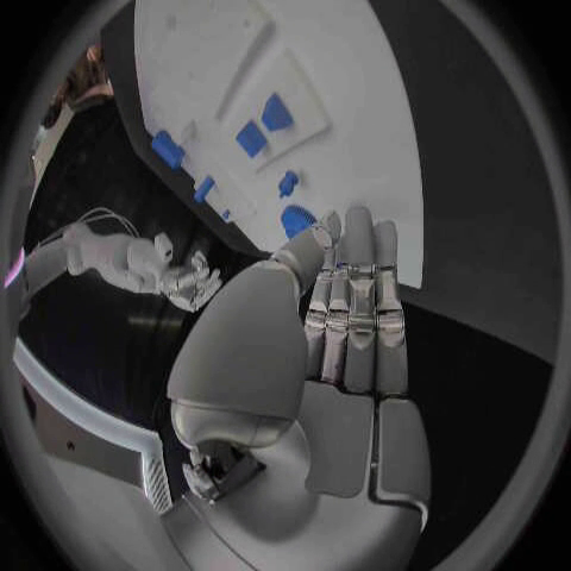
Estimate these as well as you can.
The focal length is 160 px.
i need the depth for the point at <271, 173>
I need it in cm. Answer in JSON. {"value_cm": 16.5}
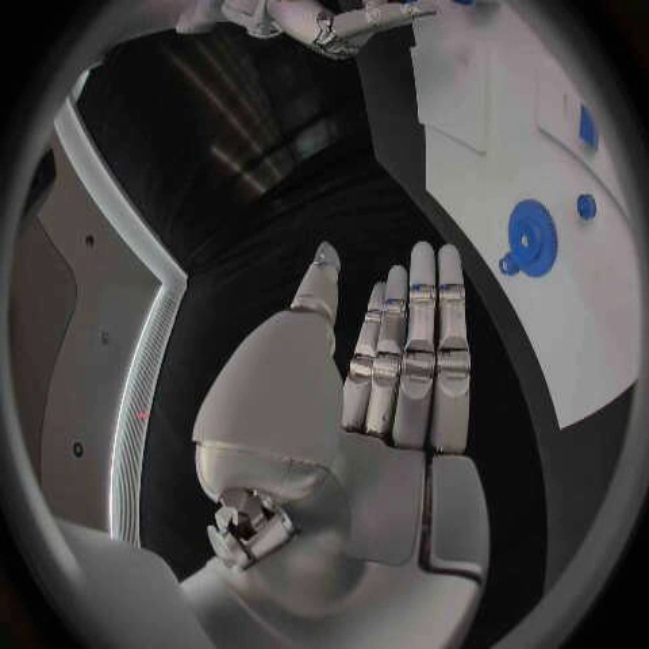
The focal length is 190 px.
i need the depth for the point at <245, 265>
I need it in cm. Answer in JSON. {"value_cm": 126.6}
